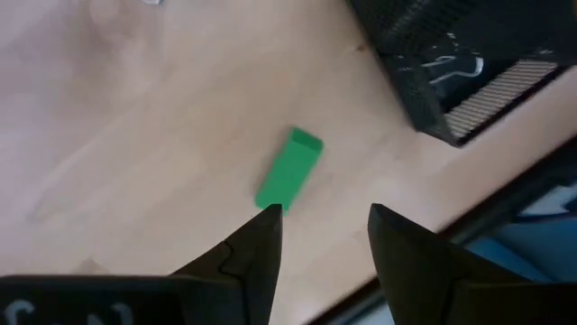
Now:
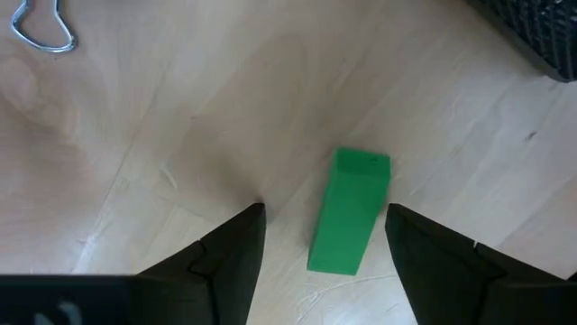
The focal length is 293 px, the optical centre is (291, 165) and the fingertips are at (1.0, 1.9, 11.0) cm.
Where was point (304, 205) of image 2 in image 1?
[259, 162]
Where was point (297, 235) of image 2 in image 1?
[249, 182]
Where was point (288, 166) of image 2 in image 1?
[256, 134]
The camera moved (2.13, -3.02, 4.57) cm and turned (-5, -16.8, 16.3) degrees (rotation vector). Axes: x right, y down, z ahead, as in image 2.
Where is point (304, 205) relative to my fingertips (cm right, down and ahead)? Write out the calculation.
In image 1: (259, 162)
Lens distortion: small
Without the rotation = (259, 162) rotated by (5, 16.8, -16.3) degrees = (341, 133)
Parallax in y = 133 − 205 = -72 px
Pixels from centre = 133 − 165 = -32 px
Depth = (focal length × move down − pixels from centre × move ahead) ÷ parallax = (293 × (-3.02) − (-32) × 4.57) ÷ (-72) = (-884.86 − (-146.24)) ÷ (-72) = -738.62 ÷ (-72) = 10.3 cm
Right of the camera = (x − centre x) × depth ÷ focal length = (304 − 291) × 10.3 ÷ 293 = 0.5 cm
Down from the camera = (y − centre y) × depth ÷ focal length = (205 − 165) × 10.3 ÷ 293 = 1.4 cm
From the fingertips = (right, down, depth) − fingertips = (0.5, 1.4, 10.3) − (1.0, 1.9, 11.0) = (-0.5, -0.5, -0.7) cm
If I closed now, would that point be between the fingertips? yes
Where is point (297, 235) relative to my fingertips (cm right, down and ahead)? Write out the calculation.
In image 1: (249, 182)
Lens distortion: small
Without the rotation = (249, 182) rotated by (5, 16.8, -16.3) degrees = (337, 155)
Parallax in y = 155 − 235 = -80 px
Pixels from centre = 155 − 165 = -10 px
Depth = (focal length × move down − pixels from centre × move ahead) ÷ parallax = (293 × (-3.02) − (-10) × 4.57) ÷ (-80) = (-884.86 − (-45.7)) ÷ (-80) = -839.16 ÷ (-80) = 10.5 cm
Right of the camera = (x − centre x) × depth ÷ focal length = (297 − 291) × 10.5 ÷ 293 = 0.2 cm
Down from the camera = (y − centre y) × depth ÷ focal length = (235 − 165) × 10.5 ÷ 293 = 2.5 cm
From the fingertips = (right, down, depth) − fingertips = (0.2, 2.5, 10.5) − (1.0, 1.9, 11.0) = (-0.8, 0.6, -0.5) cm
If I closed now, would that point be between the fingertips? yes
